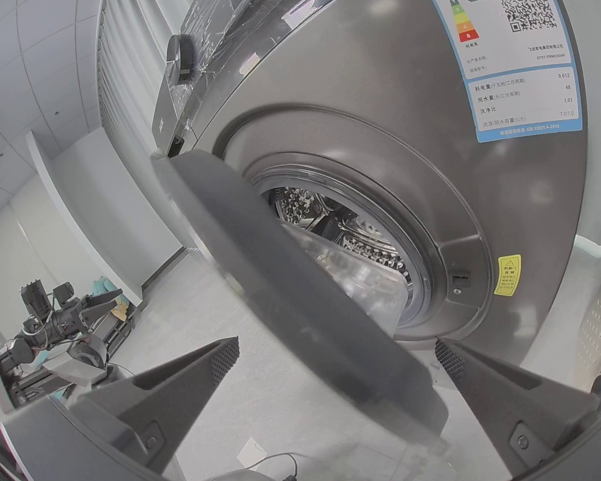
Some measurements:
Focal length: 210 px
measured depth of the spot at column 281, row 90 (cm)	15
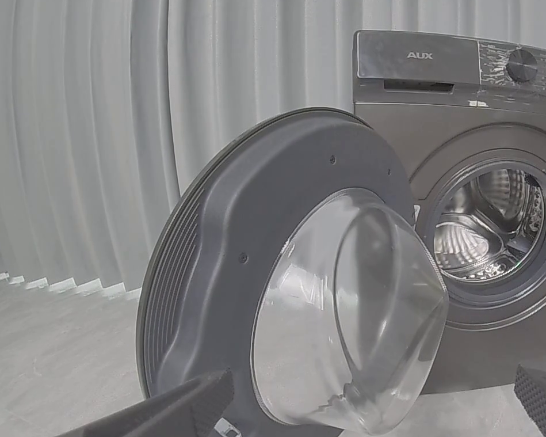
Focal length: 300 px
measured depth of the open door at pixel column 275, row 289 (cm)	26
